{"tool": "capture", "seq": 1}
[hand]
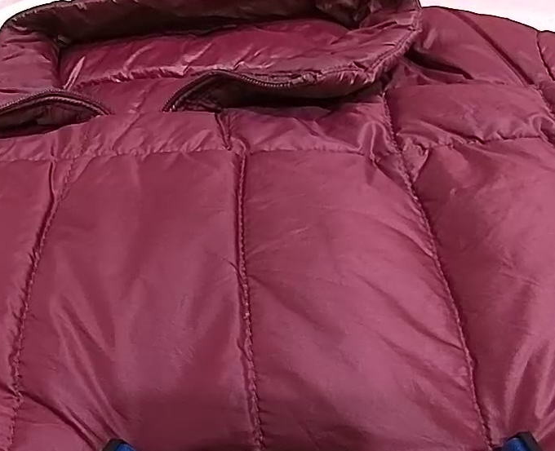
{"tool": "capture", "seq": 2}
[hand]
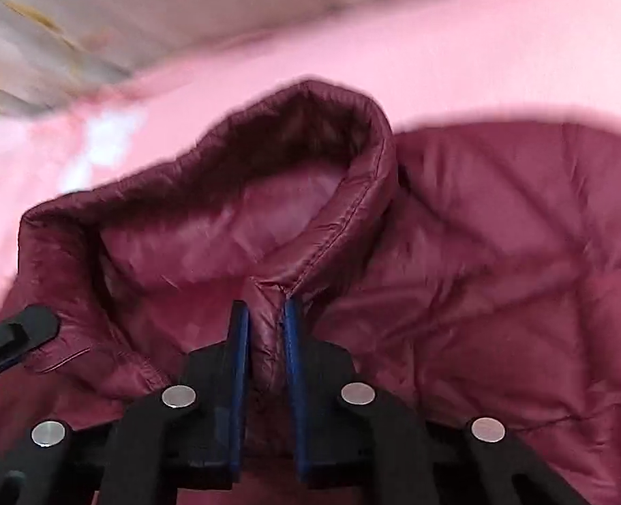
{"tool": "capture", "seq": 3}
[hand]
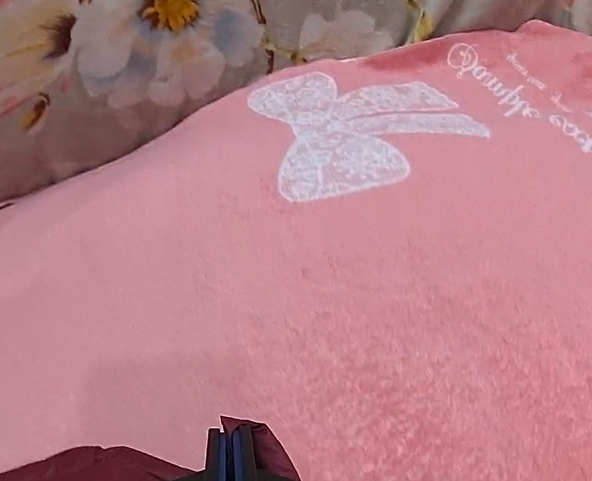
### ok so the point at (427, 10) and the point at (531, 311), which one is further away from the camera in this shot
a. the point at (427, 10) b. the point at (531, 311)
a

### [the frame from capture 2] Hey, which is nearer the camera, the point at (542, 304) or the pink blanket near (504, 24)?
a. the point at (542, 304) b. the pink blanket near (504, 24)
a

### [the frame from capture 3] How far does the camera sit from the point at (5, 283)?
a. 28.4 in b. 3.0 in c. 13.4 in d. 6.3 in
c

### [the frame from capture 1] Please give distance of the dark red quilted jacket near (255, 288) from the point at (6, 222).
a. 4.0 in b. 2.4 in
a

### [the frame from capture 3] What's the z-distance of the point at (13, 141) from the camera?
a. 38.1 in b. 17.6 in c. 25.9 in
b

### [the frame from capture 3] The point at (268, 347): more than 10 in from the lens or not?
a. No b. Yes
a

